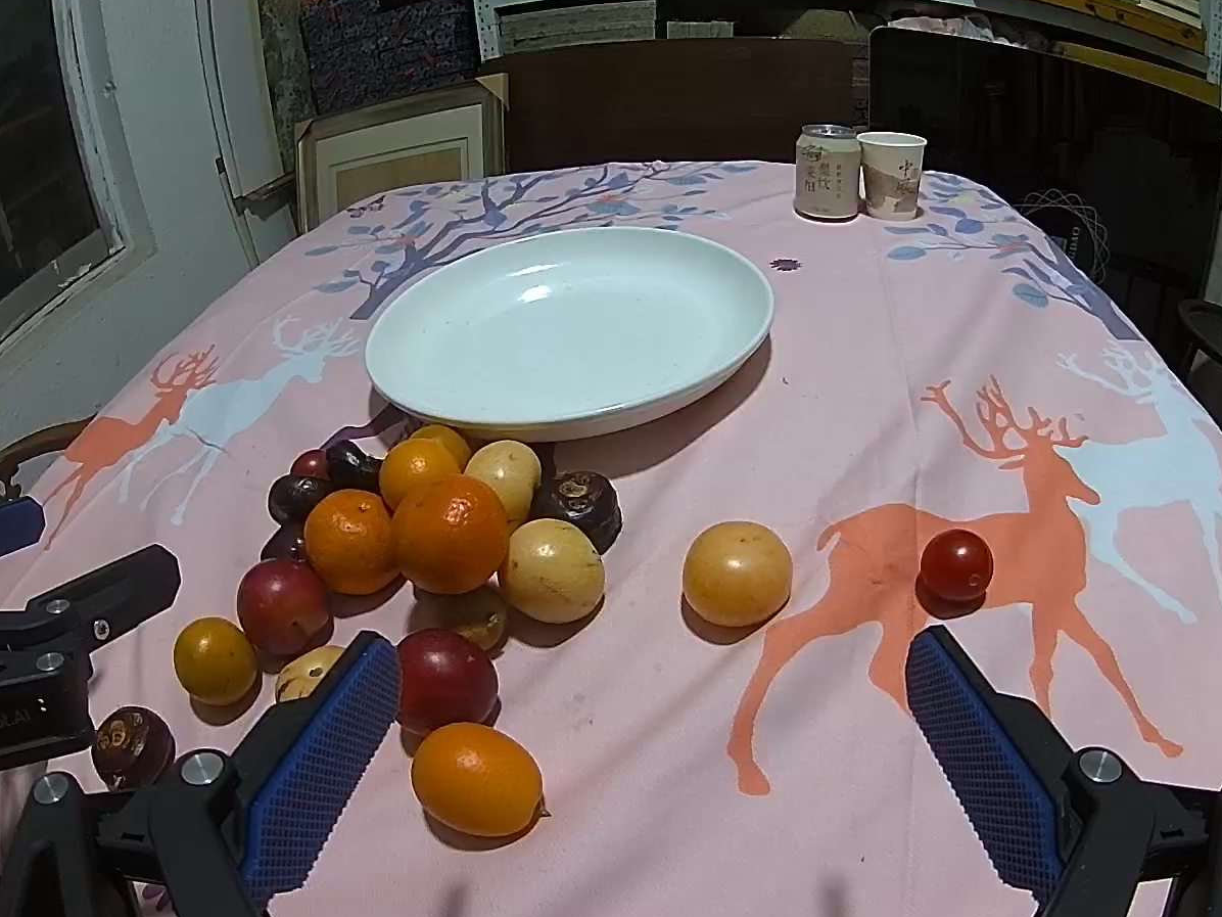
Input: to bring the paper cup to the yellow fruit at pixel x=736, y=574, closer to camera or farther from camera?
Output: closer
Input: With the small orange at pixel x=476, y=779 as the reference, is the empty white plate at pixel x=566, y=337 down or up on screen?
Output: up
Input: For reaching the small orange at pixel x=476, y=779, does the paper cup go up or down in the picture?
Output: down
